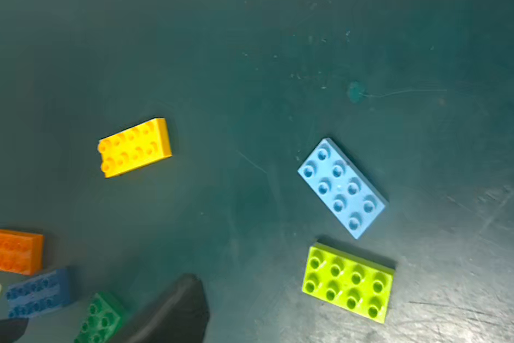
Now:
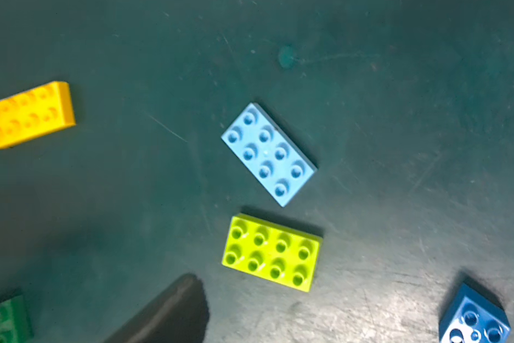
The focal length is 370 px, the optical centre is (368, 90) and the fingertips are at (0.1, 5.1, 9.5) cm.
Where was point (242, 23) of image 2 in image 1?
[313, 61]
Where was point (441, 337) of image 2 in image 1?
out of view
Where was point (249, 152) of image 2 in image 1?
[324, 186]
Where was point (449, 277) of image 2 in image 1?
out of view
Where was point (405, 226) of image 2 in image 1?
[477, 263]
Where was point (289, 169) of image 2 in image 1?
[361, 203]
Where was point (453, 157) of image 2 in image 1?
out of view
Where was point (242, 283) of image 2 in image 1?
[320, 309]
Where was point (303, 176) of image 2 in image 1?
[374, 210]
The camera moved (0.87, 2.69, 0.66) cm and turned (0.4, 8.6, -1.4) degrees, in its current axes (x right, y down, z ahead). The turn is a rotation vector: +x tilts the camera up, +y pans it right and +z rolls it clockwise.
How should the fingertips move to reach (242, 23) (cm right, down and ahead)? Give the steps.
Match in image 1: (313, 61)
Lens distortion: small, but non-square pixels can throw off triangulation
Depth by eye ≈ 29.0 cm
Right of the camera ≈ -9.9 cm
Down from the camera ≈ -4.9 cm
Offset = (right, down, depth) − fingertips = (-9.9, -4.9, 29.0) − (0.1, 5.1, 9.5) = (-10.0, -10.0, 19.5) cm
If I closed now, would that point be between the fingertips? no
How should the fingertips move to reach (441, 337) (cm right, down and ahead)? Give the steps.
Match in image 1: out of view, so can't triangulate
Depth by eye ≈ 23.8 cm
Right of the camera ≈ 4.7 cm
Down from the camera ≈ 14.9 cm
Offset = (right, down, depth) − fingertips = (4.7, 14.9, 23.8) − (0.1, 5.1, 9.5) = (4.6, 9.8, 14.3) cm
If I closed now, would that point be between the fingertips? no
